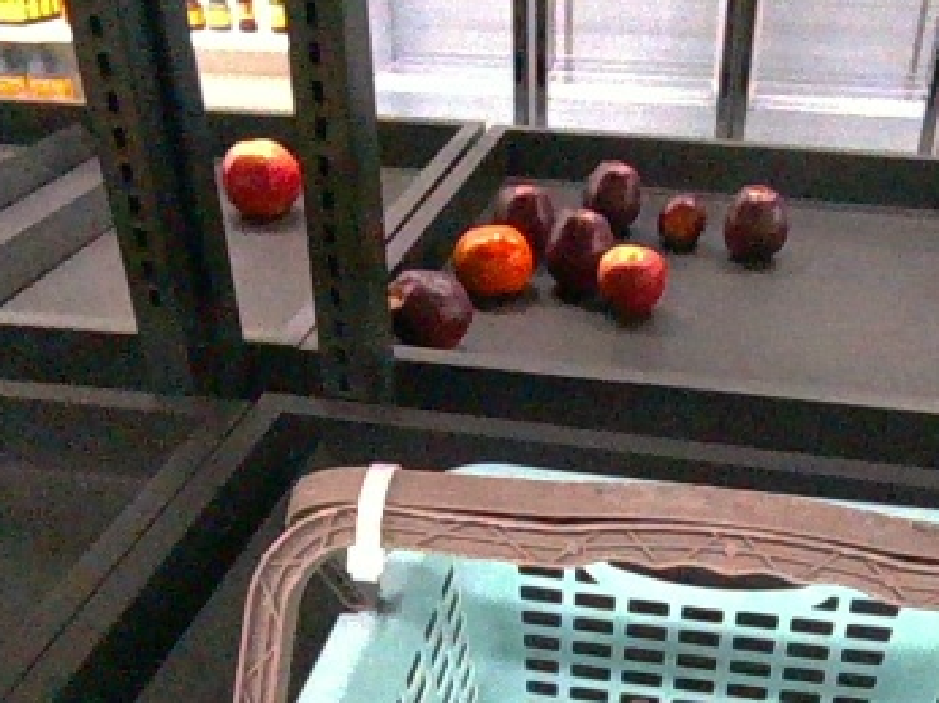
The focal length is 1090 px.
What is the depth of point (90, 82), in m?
0.74
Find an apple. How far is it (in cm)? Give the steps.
Pixel: (633, 272)
Opposite edges: (632, 245), (632, 318)
Span in the image = 318 - 245 = 73 px
Actual span ≈ 7.8 cm
Distance = focal length * actual span / span in the image = 1090 * 7.8 / 73 = 116.5 cm
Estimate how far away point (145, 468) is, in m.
0.88
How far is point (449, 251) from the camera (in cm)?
127.3
